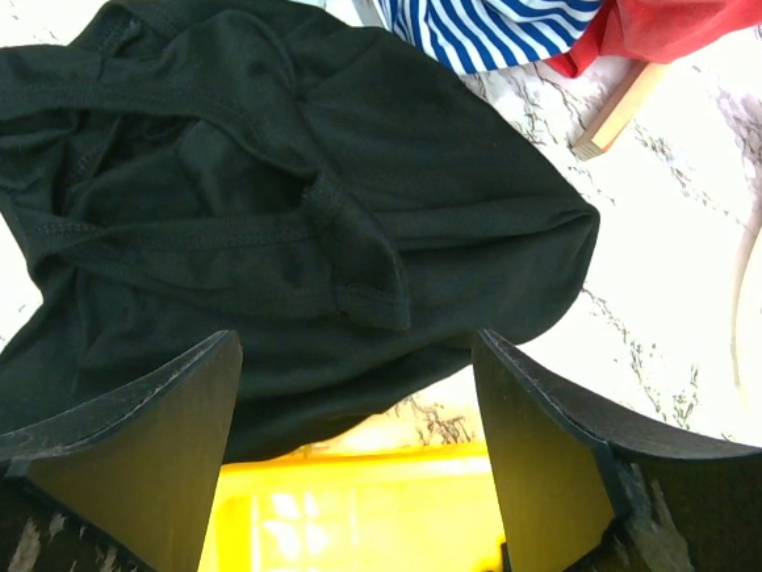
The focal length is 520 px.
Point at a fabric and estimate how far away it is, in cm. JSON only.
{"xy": [256, 167], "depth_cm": 23.1}
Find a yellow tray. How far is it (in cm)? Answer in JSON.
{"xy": [407, 518], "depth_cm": 29.4}
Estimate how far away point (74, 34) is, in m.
0.28
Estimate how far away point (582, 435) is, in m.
0.07
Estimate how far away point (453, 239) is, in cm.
26.9
